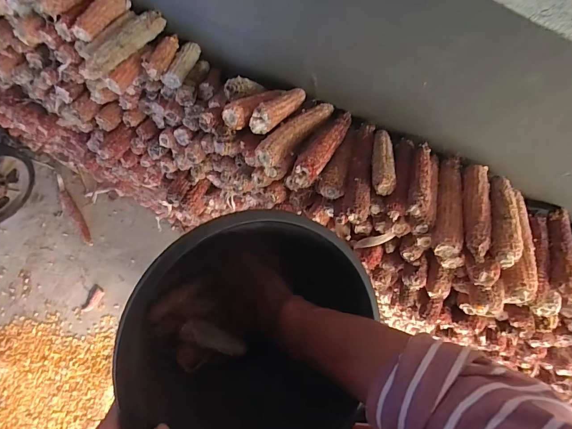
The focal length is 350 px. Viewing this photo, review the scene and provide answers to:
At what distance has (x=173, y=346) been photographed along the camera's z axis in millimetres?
472

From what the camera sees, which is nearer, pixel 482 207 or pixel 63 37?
pixel 482 207

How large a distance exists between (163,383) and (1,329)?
40.61 inches

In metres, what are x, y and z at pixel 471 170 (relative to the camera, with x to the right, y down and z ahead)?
(0.246, -0.058, 0.453)

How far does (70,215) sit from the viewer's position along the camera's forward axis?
4.029 feet

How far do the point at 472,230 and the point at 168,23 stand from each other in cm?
53.0

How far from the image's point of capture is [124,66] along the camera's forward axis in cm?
51.3

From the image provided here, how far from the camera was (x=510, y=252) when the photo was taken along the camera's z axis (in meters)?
0.348

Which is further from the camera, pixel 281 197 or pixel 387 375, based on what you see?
pixel 281 197

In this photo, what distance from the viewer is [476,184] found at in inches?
16.84

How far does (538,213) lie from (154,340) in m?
0.543

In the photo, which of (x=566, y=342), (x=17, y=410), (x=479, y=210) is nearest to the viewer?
(x=479, y=210)

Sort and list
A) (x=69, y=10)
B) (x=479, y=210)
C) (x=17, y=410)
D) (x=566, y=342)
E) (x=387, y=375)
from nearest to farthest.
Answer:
(x=387, y=375) → (x=479, y=210) → (x=566, y=342) → (x=69, y=10) → (x=17, y=410)

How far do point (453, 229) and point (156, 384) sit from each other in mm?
413

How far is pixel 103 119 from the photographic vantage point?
602 mm

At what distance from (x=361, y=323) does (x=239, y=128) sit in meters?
0.264

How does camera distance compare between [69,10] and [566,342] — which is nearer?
[566,342]

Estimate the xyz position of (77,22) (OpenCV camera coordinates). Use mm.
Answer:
(-286, -265, 490)

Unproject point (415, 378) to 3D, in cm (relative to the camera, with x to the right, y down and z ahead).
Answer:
(8.8, 11.1, 23.4)

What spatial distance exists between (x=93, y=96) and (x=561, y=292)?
71.6 centimetres

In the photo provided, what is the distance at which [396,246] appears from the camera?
459 mm

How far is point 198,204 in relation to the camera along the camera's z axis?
2.264ft

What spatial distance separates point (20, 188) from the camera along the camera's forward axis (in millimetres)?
1204
